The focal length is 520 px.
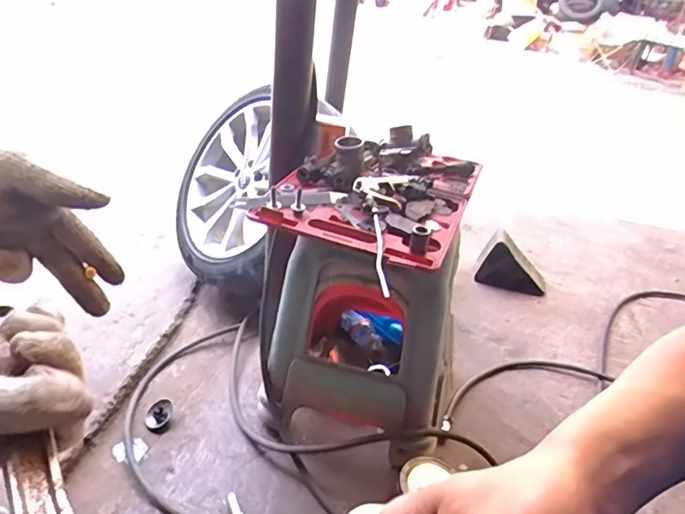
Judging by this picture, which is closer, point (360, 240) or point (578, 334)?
point (360, 240)

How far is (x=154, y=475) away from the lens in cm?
111.7

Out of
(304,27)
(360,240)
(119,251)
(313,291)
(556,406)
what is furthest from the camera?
(119,251)

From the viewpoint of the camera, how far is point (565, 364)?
1.46 meters

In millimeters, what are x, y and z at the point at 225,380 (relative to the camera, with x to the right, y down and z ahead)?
(-303, 321, 1355)

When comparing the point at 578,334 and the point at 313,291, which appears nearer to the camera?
the point at 313,291

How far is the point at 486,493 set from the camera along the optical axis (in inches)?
8.36

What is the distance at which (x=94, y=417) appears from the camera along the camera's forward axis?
1.19m

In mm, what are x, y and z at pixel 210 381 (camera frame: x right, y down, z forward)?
(-344, 326, 1365)

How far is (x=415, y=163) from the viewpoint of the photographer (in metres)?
1.07

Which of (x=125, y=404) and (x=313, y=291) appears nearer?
(x=313, y=291)

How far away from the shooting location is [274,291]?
1.09m

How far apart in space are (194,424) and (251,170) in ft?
2.49

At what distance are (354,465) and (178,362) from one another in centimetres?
61.5

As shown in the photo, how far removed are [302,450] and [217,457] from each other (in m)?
0.20

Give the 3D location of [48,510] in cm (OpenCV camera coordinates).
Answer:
(-13.0, 11.3, 23.2)

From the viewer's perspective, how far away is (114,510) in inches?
41.05

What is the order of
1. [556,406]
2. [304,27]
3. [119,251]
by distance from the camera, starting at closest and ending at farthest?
[304,27] < [556,406] < [119,251]

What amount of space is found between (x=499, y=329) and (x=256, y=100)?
1.02 m

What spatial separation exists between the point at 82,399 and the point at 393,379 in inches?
33.09

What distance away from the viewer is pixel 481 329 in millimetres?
1589

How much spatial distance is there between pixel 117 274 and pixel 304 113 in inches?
26.58

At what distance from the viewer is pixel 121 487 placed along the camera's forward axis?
109.8cm
